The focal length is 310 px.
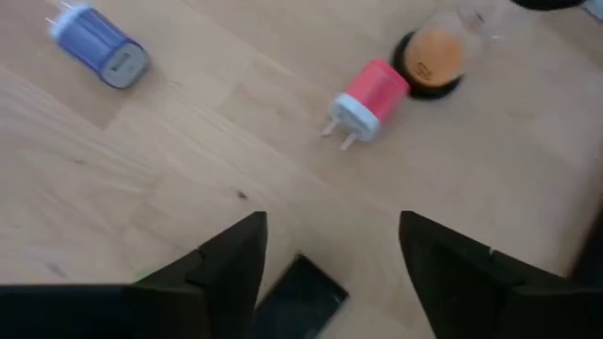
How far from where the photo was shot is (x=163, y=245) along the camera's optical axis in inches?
7.14

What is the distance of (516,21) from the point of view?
8.57 inches

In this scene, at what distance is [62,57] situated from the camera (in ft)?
0.628

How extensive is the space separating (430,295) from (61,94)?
22.8cm

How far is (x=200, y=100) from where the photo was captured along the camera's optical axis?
0.194 m

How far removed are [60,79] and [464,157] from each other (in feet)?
0.867

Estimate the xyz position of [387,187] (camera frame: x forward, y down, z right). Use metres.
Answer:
(0.195, 0.011, 0.054)

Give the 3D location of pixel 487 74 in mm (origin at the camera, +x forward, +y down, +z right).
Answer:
(211, -66, 128)

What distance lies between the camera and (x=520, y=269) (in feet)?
0.211

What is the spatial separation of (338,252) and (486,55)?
17.2 centimetres

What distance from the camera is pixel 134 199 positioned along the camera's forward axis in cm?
18.4

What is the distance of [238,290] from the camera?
0.248ft

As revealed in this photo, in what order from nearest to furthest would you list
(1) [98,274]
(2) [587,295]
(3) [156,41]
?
(2) [587,295] → (1) [98,274] → (3) [156,41]

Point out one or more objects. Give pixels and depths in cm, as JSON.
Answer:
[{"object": "black block", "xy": [297, 303], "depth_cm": 16.9}]

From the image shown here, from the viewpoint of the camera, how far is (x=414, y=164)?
199 millimetres

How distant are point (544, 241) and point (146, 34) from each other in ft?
0.960

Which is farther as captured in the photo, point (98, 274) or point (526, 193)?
point (526, 193)
